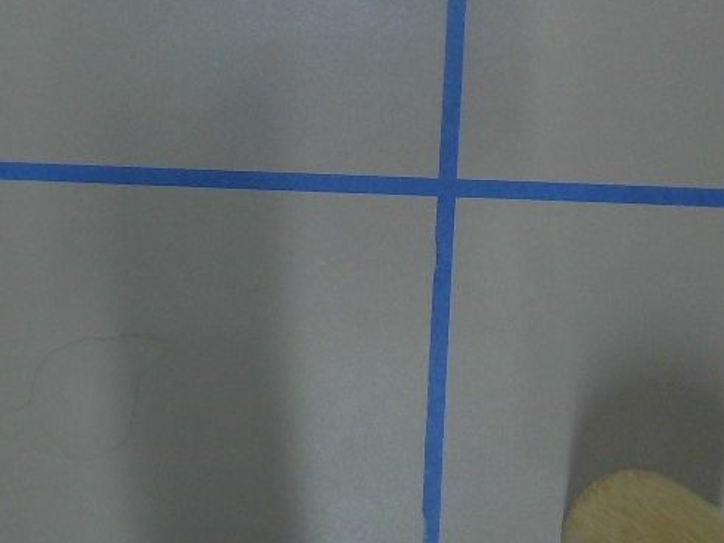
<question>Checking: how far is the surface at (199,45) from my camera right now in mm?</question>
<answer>371 millimetres.</answer>
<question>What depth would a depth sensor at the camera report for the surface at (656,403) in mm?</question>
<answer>383 millimetres.</answer>
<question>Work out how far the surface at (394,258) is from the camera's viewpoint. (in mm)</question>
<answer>378 millimetres.</answer>
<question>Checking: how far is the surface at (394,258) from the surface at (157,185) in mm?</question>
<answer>138 millimetres.</answer>
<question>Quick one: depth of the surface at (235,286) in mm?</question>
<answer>377 millimetres.</answer>
